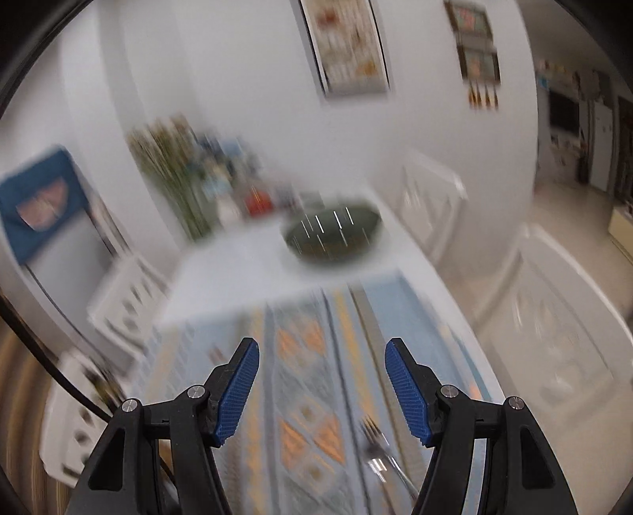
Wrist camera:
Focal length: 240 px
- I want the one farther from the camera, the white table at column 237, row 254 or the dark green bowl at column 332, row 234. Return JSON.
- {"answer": "white table"}
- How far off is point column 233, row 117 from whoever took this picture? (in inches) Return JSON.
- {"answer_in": 27.2}
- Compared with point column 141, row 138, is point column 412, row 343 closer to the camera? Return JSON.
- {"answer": true}
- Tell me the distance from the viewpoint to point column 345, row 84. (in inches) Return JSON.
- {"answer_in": 25.8}
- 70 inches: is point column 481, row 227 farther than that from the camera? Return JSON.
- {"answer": false}
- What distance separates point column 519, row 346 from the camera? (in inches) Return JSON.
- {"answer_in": 13.6}
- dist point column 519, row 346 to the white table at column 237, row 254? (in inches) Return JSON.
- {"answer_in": 31.5}
